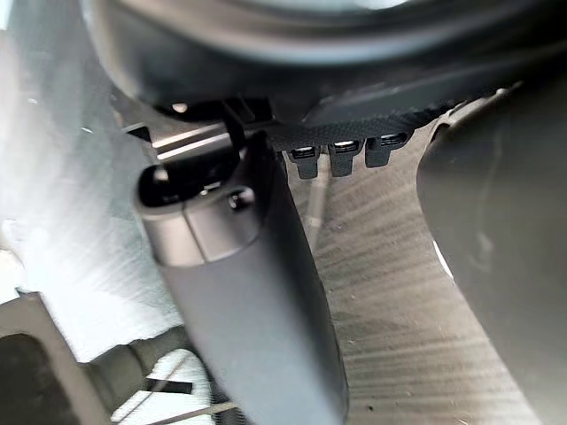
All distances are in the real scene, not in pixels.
Query: Distance, point (413, 262) to point (450, 382)?
Result: 12 in.
Query: Distance, point (281, 131) to point (407, 228)?
Result: 21 in.
Query: Distance, point (383, 49) to point (522, 374)?
Result: 4 in.
Query: Could you estimate how far point (545, 323) is from the camera?
Result: 3 in.
Query: From the camera, how far is point (450, 382)?
Result: 24 in.
